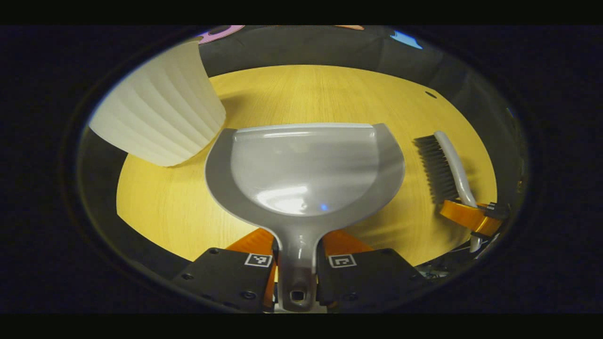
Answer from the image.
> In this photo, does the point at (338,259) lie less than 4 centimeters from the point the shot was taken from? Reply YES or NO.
NO
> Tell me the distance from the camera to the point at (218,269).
5.2 centimeters
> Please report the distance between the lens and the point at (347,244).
8.9 centimeters
